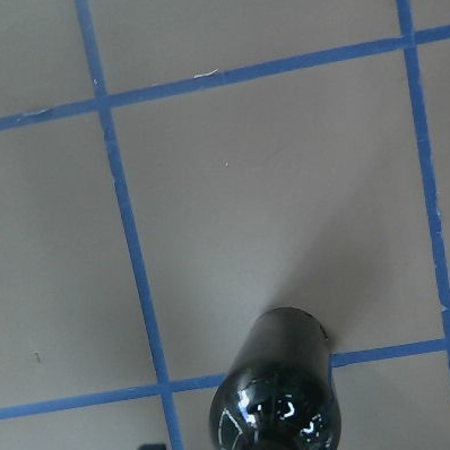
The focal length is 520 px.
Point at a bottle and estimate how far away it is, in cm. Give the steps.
Location: (274, 412)
Endpoints: (209, 418), (339, 418)
Span in pixels = 339 - 209 = 130 px
Actual span ≈ 6.8 cm
Depth = focal length · actual span / span in pixels = 520 · 6.8 / 130 = 27.2 cm
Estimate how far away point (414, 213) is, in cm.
40.5
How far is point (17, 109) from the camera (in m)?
0.41
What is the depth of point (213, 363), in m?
0.43
